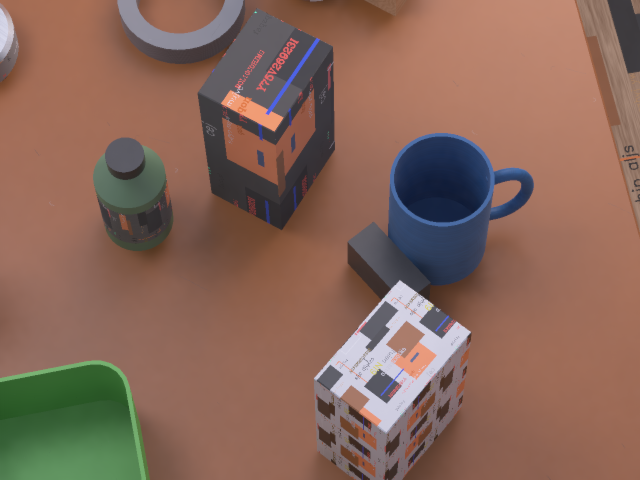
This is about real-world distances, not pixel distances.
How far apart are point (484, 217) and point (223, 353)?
23.4 cm

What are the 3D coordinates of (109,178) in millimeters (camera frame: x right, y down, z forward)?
(-162, -47, 1566)

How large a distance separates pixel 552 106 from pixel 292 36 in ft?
0.896

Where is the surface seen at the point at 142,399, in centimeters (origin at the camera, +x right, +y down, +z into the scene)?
(-13.9, 12.5, 159.3)

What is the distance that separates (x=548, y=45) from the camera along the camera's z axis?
172.1 centimetres

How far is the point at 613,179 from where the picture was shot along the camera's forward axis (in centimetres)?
166.7

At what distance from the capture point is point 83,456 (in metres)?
1.571

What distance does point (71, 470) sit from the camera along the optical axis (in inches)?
61.66

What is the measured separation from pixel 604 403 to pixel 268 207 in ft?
1.005

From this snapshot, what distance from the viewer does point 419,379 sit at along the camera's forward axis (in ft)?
4.689

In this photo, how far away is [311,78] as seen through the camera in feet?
4.979

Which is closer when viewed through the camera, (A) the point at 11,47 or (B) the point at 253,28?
(B) the point at 253,28

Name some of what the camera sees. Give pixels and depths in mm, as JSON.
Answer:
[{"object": "block", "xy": [383, 263], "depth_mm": 1594}, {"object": "bottle", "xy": [133, 195], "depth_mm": 1569}]

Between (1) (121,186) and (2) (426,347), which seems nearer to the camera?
(2) (426,347)

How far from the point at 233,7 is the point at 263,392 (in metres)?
0.338

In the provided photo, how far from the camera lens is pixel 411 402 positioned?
4.666 feet

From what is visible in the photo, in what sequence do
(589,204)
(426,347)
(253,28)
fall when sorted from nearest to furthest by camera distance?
(426,347) → (253,28) → (589,204)

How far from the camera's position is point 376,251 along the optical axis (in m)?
1.598
